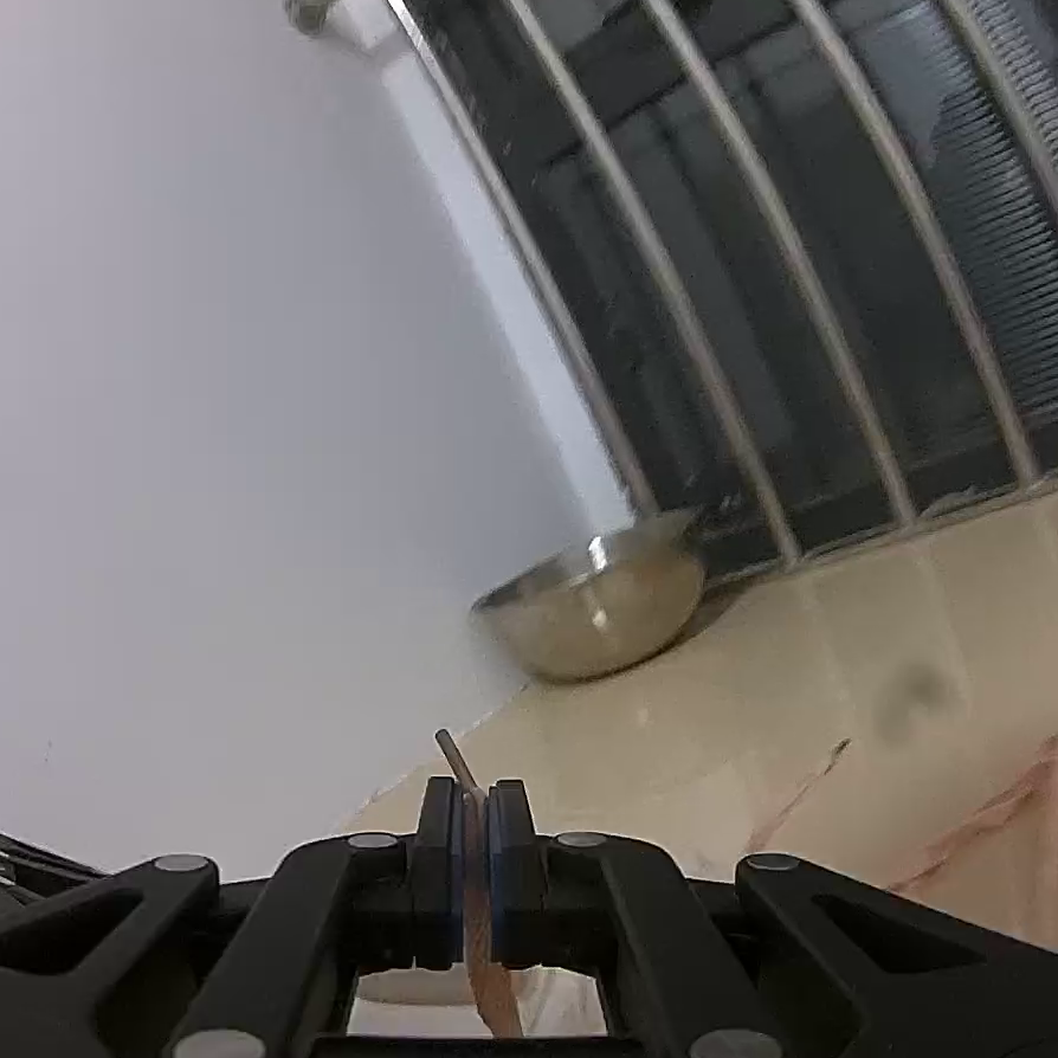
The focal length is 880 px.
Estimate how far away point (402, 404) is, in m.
0.816
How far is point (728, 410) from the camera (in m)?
0.776
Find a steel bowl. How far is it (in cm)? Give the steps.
Location: (607, 604)
Endpoints: (505, 644), (703, 566)
Size in pixels = √((703 - 505)² + (644 - 566)²) = 213 px
Actual size ≈ 18.3 cm
Depth = focal length × actual size / size in pixels = 880 × 18.3 / 213 = 75.6 cm
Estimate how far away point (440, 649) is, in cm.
77.4
